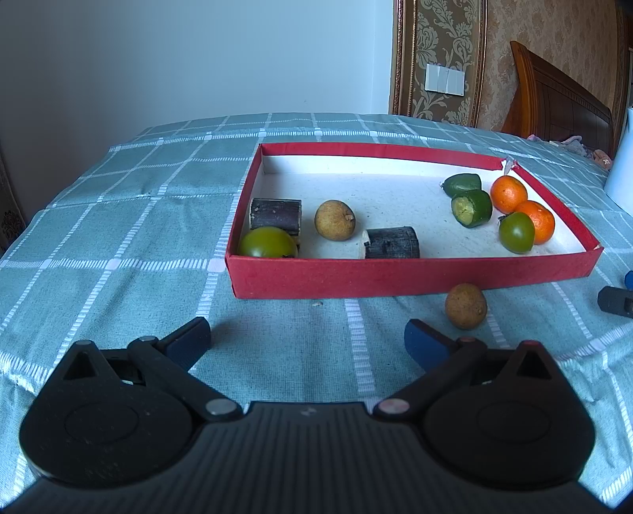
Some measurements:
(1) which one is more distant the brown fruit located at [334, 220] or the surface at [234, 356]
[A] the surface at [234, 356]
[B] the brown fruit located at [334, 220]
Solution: [B]
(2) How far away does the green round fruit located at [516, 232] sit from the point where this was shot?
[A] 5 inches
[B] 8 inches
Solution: [B]
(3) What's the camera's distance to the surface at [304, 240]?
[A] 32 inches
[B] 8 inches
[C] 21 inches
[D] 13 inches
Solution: [B]
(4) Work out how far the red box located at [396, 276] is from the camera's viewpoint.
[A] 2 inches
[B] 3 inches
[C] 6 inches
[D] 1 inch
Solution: [C]
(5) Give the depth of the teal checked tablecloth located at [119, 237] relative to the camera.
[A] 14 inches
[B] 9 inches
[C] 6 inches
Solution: [B]
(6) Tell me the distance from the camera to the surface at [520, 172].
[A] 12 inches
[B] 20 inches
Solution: [A]
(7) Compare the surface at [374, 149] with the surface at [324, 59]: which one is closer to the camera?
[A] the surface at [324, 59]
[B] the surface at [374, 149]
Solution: [B]
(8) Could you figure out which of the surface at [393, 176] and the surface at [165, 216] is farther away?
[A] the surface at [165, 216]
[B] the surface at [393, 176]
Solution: [B]
